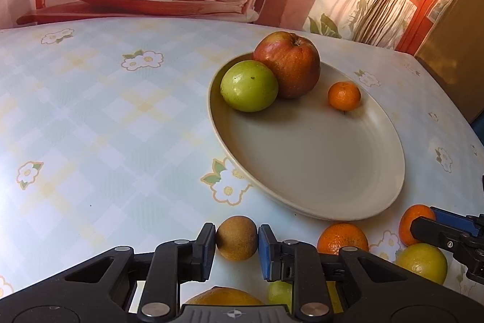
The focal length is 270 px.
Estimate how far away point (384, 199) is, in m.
0.199
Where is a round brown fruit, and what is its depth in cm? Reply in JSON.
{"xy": [237, 243], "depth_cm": 14.4}
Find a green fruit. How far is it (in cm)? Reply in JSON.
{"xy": [248, 85], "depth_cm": 21.1}
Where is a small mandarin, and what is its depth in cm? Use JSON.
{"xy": [344, 96], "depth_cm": 25.7}
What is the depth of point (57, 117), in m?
0.198
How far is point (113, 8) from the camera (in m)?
0.386
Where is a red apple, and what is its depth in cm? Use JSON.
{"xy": [287, 63], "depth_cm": 22.8}
